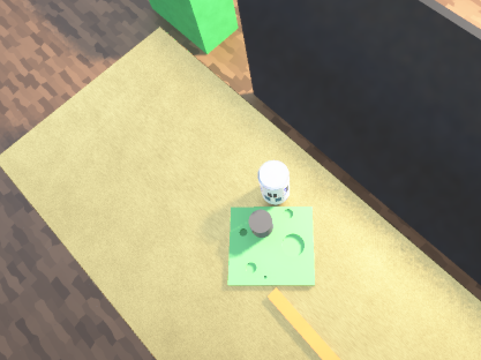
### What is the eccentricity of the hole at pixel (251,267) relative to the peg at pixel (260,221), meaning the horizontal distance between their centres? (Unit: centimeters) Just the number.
9.3

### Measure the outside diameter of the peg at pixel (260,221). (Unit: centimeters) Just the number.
5.1

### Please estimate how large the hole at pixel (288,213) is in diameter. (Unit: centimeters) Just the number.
2.2

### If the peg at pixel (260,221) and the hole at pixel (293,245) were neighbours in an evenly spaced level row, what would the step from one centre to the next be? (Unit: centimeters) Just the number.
8.0

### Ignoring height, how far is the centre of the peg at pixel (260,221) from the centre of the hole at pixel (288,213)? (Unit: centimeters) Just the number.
6.5

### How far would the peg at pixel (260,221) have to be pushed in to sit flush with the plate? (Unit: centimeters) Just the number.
5.3

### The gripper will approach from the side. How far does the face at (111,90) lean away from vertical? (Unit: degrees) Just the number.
90

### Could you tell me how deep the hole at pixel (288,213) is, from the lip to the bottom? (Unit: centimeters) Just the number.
0.6

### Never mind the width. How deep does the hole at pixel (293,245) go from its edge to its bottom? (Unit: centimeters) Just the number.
0.9

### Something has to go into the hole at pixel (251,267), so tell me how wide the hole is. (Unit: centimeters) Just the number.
2.4

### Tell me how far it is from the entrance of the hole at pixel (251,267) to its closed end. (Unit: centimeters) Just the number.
0.7

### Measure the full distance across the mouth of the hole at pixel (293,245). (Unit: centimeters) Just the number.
5.0

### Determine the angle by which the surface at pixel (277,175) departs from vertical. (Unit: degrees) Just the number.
90

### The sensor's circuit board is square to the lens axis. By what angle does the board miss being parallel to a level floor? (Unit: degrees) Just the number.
20

